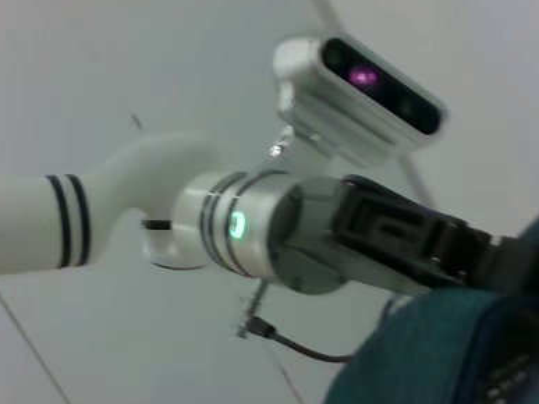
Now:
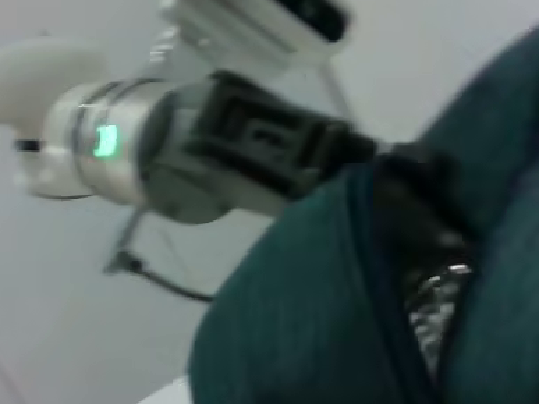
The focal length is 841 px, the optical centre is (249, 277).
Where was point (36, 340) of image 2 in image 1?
[122, 400]
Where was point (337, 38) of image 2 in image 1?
[431, 132]
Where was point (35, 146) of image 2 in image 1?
[163, 226]
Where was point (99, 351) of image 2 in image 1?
out of view
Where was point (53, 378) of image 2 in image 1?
out of view
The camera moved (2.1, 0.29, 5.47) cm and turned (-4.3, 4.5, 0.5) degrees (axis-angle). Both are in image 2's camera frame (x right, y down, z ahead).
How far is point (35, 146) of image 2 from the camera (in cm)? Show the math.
In image 1: (163, 226)
Lens distortion: small
With the camera's turn undone = (163, 226) rotated by (4.3, -4.5, -0.5) degrees = (94, 162)
Parallax in x = 94 − 35 = 59 px
Pixels from centre = 94 − 249 = -155 px
Depth = (focal length × move right − pixels from centre × move ahead) / parallax = (841 × 2.1 − (-155) × 5.47) / 59 = (1766.1 − (-847.85)) / 59 = 2613.95 / 59 = 44.3 cm
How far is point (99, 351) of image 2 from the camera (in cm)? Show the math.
In image 1: out of view, so can't triangulate
Depth ≈ 147.9 cm
